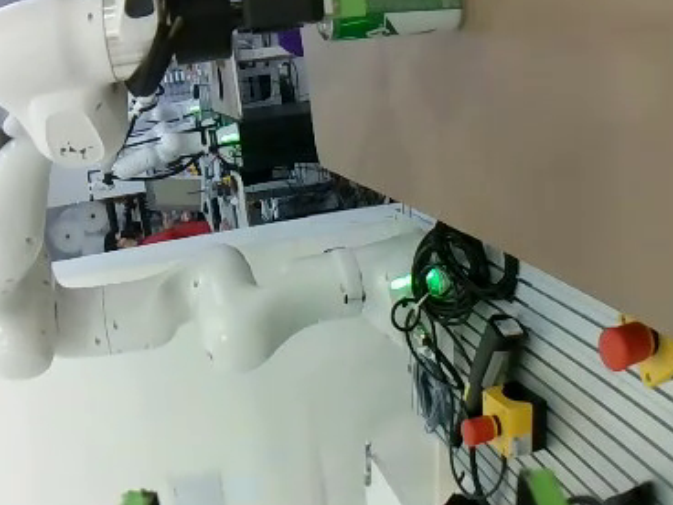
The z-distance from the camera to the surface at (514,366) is 86.9 cm.
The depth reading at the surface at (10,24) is 47.9 cm.
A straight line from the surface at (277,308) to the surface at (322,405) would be 61.1 cm long.
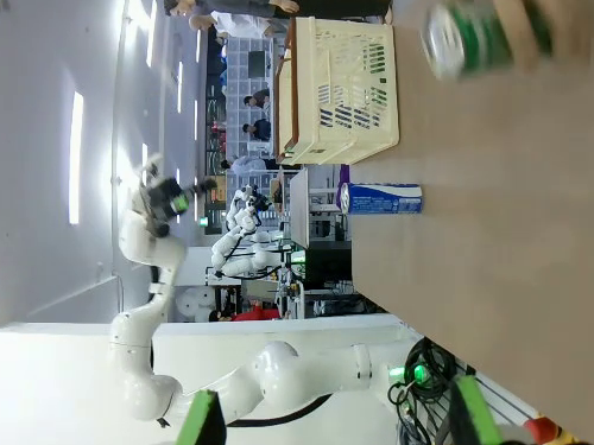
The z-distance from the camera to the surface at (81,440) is 134.8 cm.
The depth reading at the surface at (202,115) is 576.3 cm.
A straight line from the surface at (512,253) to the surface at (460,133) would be 23.2 cm long.
